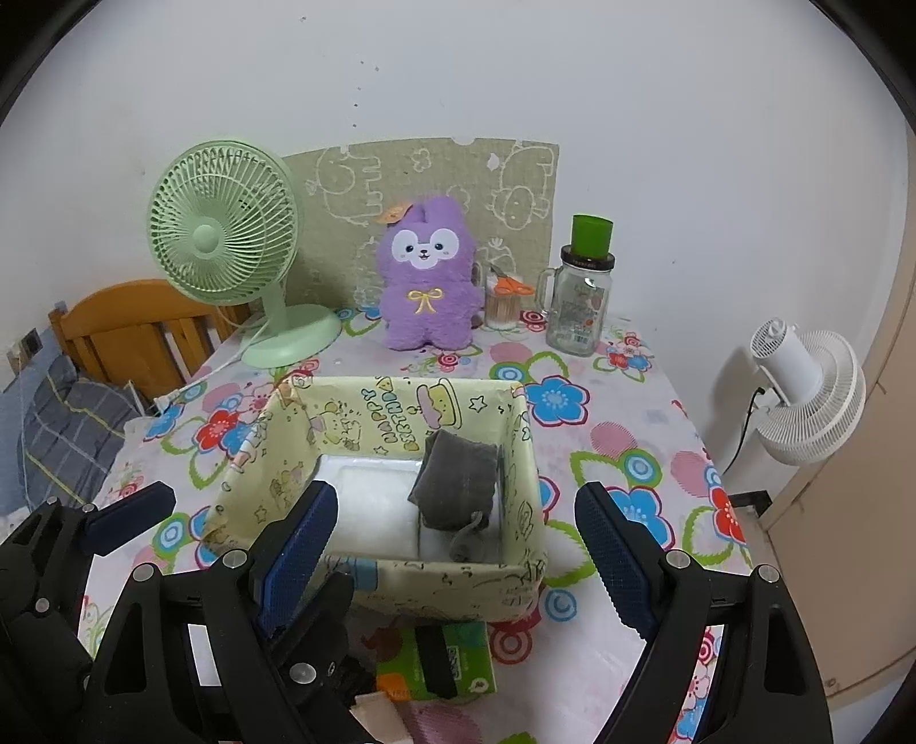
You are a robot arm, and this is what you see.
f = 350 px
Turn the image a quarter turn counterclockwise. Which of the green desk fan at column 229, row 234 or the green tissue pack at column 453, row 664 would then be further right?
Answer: the green tissue pack
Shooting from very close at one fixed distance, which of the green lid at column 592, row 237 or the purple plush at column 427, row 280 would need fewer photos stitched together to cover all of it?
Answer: the green lid
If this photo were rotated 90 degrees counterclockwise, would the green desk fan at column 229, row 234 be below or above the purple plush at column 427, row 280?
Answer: below
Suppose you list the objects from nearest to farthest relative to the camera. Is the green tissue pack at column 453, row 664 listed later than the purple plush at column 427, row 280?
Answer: no
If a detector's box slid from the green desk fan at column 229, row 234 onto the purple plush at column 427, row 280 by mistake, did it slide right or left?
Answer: right
